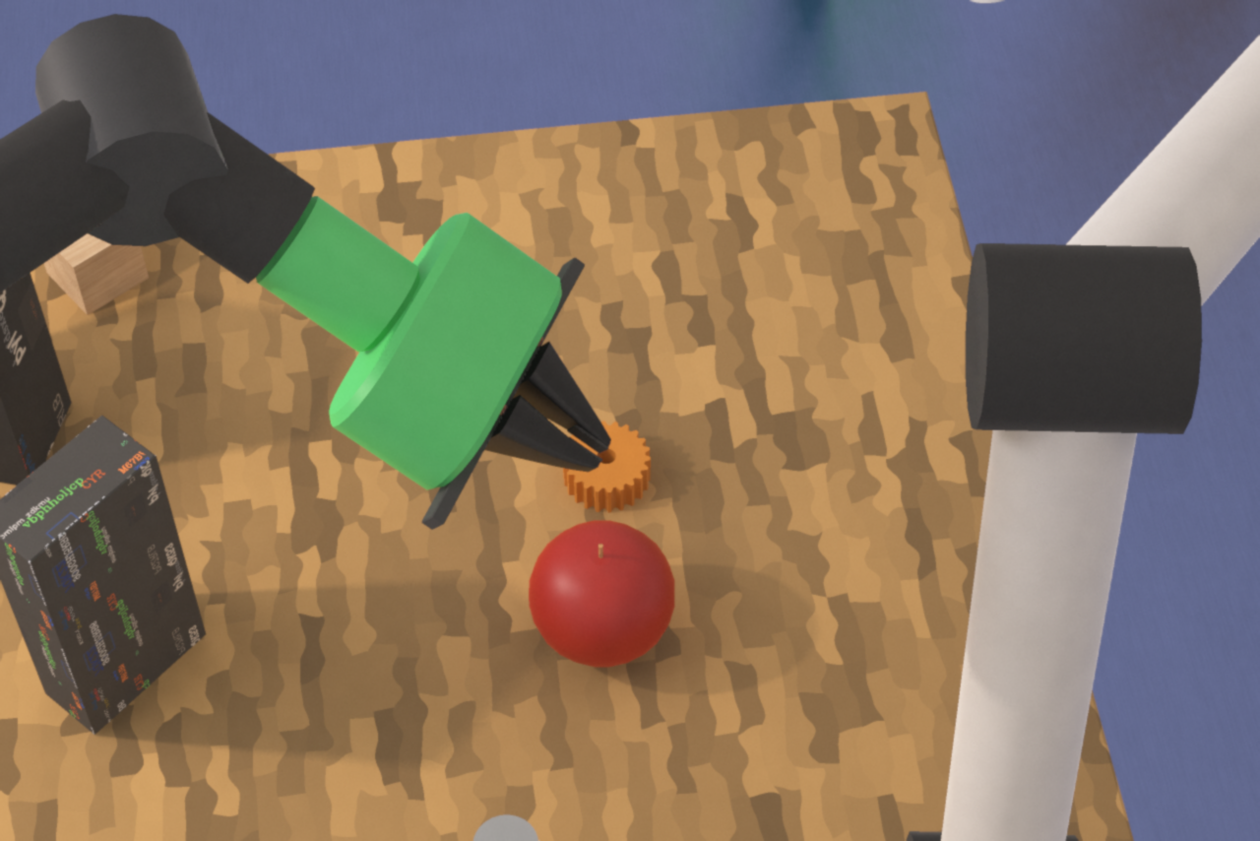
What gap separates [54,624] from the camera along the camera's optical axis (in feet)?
4.041

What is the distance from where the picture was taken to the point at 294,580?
1.384 meters

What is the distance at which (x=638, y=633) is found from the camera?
1.304 meters

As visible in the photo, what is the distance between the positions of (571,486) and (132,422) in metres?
0.273

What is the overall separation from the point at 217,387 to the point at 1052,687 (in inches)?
25.67

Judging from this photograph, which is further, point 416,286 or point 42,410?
point 42,410

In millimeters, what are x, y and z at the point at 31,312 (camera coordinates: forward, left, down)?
(1374, 343, -62)

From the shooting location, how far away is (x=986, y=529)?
0.969 metres

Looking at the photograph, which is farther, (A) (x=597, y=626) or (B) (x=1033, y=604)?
(A) (x=597, y=626)

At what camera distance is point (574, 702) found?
1335 mm

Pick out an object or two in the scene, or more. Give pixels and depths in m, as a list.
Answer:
- box (97,573): 1.238 m

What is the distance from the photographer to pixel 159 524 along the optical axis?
126.0cm

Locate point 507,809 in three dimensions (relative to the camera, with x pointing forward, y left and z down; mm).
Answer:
(1295, 66, 210)

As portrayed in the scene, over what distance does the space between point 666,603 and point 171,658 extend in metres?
0.281

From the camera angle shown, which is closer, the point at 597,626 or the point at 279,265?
the point at 279,265

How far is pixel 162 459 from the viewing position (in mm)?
1436

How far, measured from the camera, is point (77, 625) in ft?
4.098

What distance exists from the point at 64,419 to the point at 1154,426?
2.538 feet
